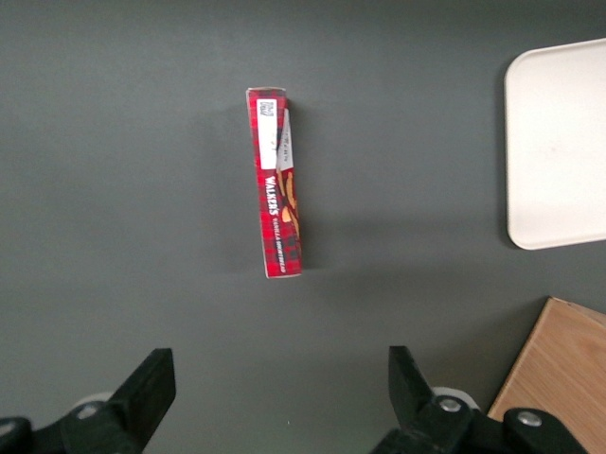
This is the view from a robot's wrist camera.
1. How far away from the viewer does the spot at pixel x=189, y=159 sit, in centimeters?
49.6 centimeters
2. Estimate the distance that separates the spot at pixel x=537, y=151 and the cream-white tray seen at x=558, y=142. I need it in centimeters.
2.9 centimeters
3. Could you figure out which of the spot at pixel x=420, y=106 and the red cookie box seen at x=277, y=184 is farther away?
The spot at pixel x=420, y=106
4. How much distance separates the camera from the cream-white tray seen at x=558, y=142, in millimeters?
494 millimeters
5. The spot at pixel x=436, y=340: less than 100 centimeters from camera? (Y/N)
Y
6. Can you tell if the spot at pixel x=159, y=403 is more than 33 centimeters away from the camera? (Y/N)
N
